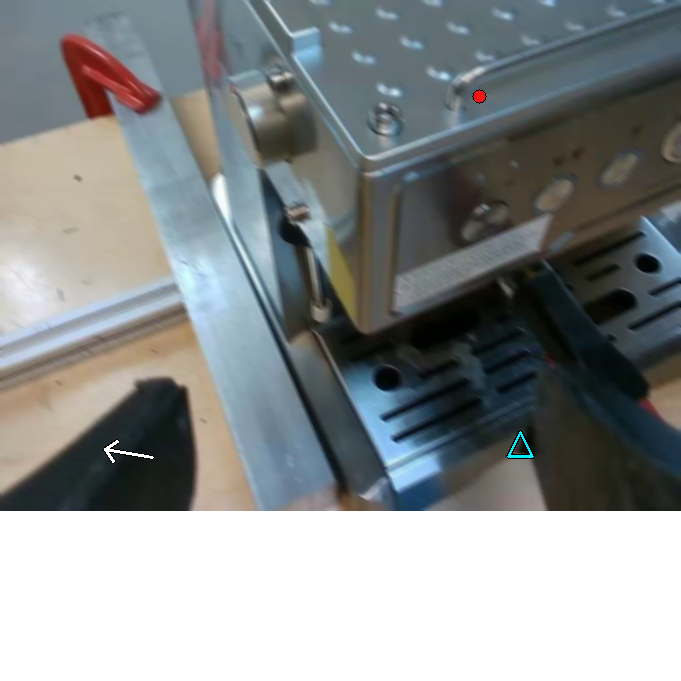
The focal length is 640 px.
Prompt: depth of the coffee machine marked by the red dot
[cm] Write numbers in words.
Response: twenty centimetres

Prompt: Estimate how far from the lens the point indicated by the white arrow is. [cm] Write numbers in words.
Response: nine centimetres

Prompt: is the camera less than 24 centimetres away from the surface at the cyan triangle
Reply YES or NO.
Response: NO

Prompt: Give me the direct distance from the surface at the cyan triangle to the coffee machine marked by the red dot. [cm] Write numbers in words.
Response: thirty centimetres

